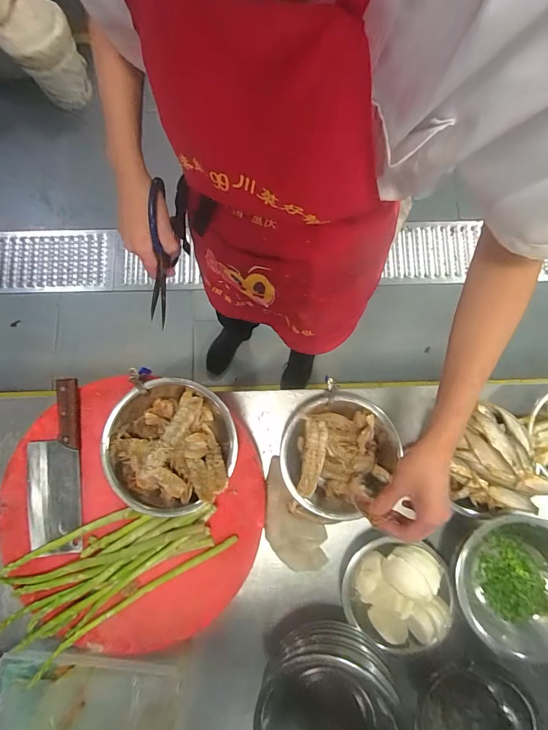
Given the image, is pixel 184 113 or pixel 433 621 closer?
pixel 184 113

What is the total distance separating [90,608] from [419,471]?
55.0 centimetres

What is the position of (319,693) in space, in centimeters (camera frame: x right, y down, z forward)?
(7.3, 52.8, 57.0)

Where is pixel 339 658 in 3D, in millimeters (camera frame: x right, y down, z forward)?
(109, 488, 590)

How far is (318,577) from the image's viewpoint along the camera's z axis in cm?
67.1

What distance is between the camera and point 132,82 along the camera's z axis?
1.409 ft

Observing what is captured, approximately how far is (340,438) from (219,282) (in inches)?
14.78

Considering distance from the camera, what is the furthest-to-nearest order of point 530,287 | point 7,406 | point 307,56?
point 7,406, point 530,287, point 307,56

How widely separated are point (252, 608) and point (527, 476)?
0.55 metres

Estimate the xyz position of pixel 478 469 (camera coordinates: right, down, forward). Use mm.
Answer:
(354, 182, 619)

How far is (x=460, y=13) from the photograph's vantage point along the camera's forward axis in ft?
0.66

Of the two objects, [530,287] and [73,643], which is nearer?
[530,287]

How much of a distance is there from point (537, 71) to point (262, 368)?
1387 mm

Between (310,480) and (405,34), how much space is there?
0.58 m

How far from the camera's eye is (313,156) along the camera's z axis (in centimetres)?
31.6

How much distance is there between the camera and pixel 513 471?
0.60 metres

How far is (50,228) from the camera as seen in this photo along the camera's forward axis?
1.78 meters

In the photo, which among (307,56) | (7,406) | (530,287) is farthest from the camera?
(7,406)

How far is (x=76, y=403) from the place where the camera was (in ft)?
2.04

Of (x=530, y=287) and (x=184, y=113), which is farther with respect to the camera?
(x=530, y=287)

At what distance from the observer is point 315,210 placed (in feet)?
1.27

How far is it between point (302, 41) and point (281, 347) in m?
1.31

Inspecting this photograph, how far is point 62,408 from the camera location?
2.009ft
